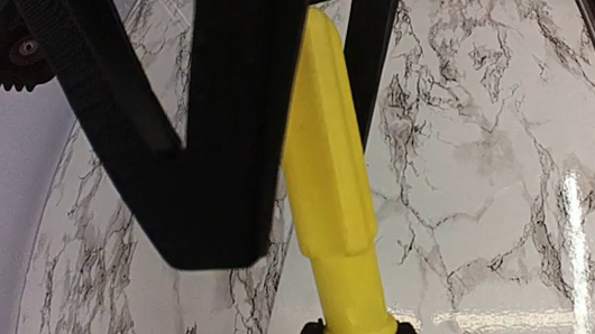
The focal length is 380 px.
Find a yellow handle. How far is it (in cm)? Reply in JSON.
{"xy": [331, 203], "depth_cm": 7.7}
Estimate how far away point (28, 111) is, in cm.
42.0
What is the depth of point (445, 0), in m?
0.410
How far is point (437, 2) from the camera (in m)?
0.410
